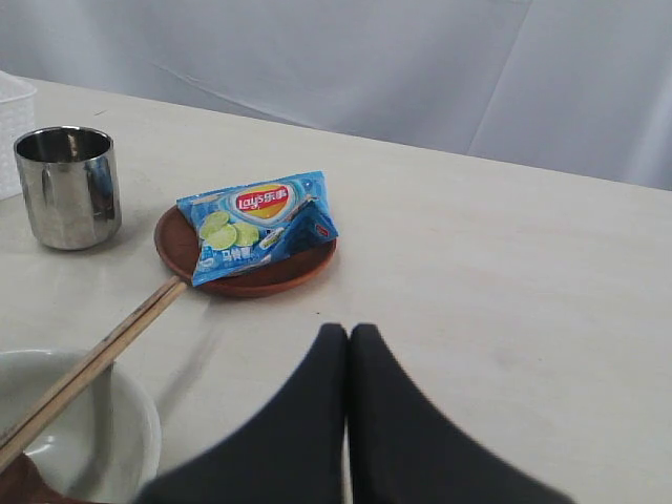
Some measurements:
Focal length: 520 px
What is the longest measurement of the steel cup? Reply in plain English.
About 9.9 centimeters.
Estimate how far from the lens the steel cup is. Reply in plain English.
Estimated at 38.1 centimeters.
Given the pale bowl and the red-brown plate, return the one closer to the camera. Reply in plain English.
That would be the pale bowl.
